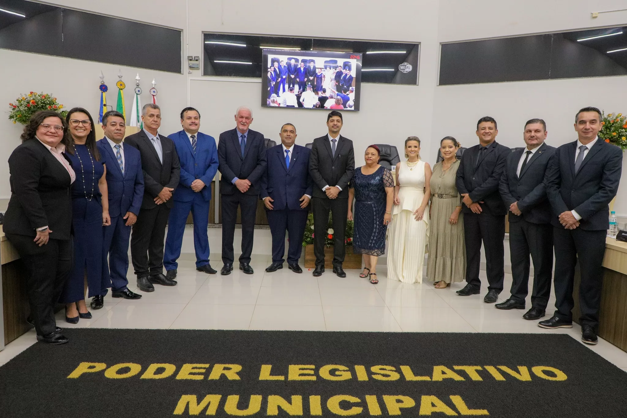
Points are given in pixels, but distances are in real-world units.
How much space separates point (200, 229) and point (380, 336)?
2.43 metres

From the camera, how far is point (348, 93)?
6.71 metres

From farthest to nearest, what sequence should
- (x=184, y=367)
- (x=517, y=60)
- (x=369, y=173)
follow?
(x=517, y=60) → (x=369, y=173) → (x=184, y=367)

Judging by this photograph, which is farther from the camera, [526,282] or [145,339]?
[526,282]

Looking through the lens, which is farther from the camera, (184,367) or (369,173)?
(369,173)

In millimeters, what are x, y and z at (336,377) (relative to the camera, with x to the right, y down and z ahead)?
(125, 914, 2168)

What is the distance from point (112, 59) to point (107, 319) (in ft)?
15.9

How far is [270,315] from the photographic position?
3.19 meters

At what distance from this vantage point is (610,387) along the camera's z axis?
2160 mm

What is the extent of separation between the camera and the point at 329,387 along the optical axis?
2.07 meters

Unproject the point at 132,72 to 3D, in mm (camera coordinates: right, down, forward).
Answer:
(-2906, -2182, 6398)

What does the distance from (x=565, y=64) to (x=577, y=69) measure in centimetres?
20

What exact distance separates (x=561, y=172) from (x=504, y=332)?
1.28 meters

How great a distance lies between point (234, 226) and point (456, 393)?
3.08m

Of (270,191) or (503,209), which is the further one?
(270,191)

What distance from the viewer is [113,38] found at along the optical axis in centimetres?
627

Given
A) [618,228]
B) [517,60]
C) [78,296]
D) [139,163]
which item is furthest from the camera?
[517,60]

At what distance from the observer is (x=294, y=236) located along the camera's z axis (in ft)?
15.2

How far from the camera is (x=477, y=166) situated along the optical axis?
3793 millimetres

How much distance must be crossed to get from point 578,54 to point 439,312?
504 cm

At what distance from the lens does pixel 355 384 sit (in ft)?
6.89

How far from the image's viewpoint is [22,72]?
5941 mm

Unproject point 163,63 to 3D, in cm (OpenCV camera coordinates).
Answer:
(-245, -236, 651)
